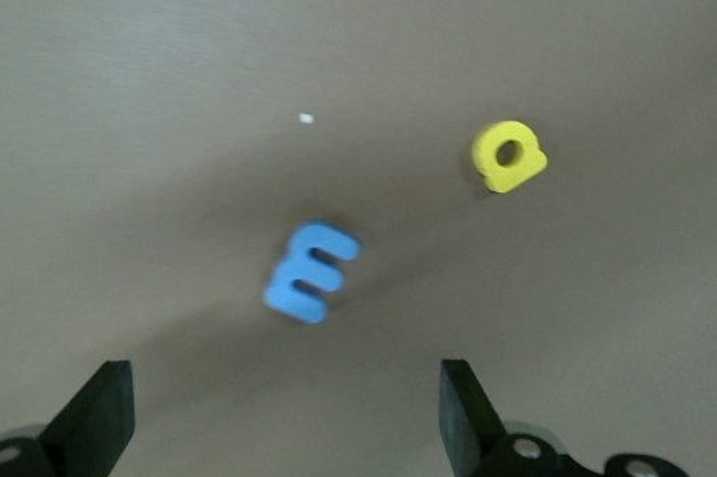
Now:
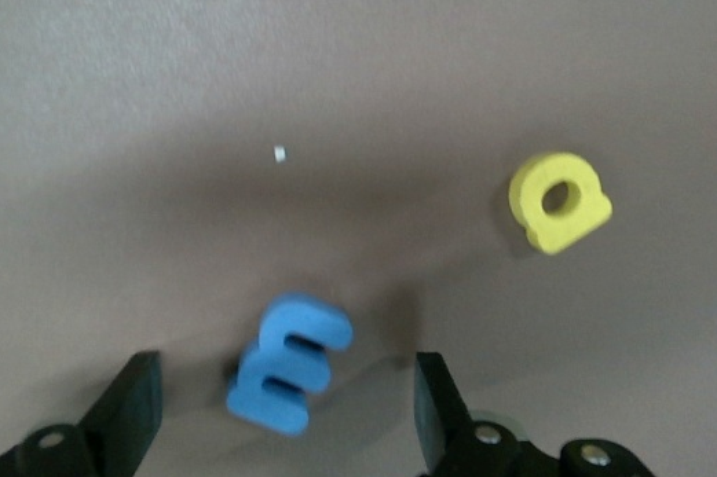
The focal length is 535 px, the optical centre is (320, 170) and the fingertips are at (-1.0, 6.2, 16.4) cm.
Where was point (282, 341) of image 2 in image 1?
[306, 253]
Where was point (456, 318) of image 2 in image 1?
[433, 240]
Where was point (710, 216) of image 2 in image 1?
[621, 167]
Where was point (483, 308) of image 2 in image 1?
[454, 234]
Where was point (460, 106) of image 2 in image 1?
[436, 86]
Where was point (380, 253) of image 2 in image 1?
[378, 191]
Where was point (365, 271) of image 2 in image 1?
[367, 204]
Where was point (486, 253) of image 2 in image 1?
[455, 193]
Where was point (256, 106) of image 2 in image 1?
[289, 84]
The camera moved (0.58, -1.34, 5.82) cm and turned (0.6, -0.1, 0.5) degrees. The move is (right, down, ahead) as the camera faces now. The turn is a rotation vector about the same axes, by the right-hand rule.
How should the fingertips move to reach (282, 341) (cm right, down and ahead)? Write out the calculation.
Same point in image 1: (306, 253)
Lens distortion: small
Corrected for the turn = (306, 253) rotated by (-0.6, 0.1, -0.5) degrees = (308, 259)
Disparity in y = 259 - 341 = -82 px
Pixels from centre = 259 - 170 = 89 px
Depth = (focal length × move down - pixels from centre × move ahead) / disparity = (535 × (-1.34) - 89 × 5.82) / (-82) = (-716.9 - 517.98) / (-82) = -1234.88 / (-82) = 15.1 cm
Right of the camera = (x - centre x) × depth / focal length = (282 - 320) × 15.1 / 535 = -1.1 cm
Down from the camera = (y - centre y) × depth / focal length = (341 - 170) × 15.1 / 535 = 4.8 cm
From the fingertips = (right, down, depth) - fingertips = (-1.1, 4.8, 15.1) - (-1.0, 6.2, 16.4) = (-0.1, -1.4, -1.3) cm
Between the fingers? maybe
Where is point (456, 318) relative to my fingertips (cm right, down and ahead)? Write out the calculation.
Same point in image 1: (433, 240)
Lens distortion: small
Corrected for the turn = (433, 240) rotated by (-0.6, 0.1, -0.5) degrees = (435, 245)
Disparity in y = 245 - 318 = -73 px
Pixels from centre = 245 - 170 = 75 px
Depth = (focal length × move down - pixels from centre × move ahead) / disparity = (535 × (-1.34) - 75 × 5.82) / (-73) = (-716.9 - 436.5) / (-73) = -1153.4 / (-73) = 15.8 cm
Right of the camera = (x - centre x) × depth / focal length = (456 - 320) × 15.8 / 535 = 4.0 cm
Down from the camera = (y - centre y) × depth / focal length = (318 - 170) × 15.8 / 535 = 4.4 cm
From the fingertips = (right, down, depth) - fingertips = (4.0, 4.4, 15.8) - (-1.0, 6.2, 16.4) = (5.0, -1.8, -0.6) cm
Between the fingers? no
